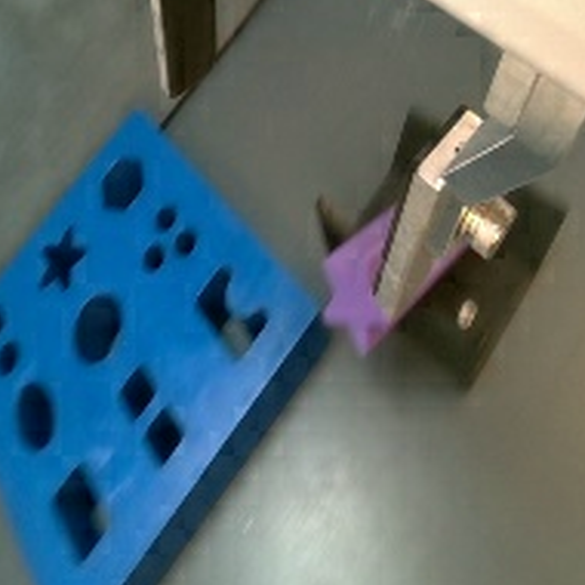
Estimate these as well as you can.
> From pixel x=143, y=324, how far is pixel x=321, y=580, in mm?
About 179 mm.
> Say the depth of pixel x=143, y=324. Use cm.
34.8 cm, roughly.
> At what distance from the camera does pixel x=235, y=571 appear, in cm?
About 33.3 cm from the camera.
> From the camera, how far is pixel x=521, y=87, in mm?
The depth is 92 mm.
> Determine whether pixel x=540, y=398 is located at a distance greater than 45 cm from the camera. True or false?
false
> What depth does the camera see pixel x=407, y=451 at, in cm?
It's roughly 33.4 cm from the lens.
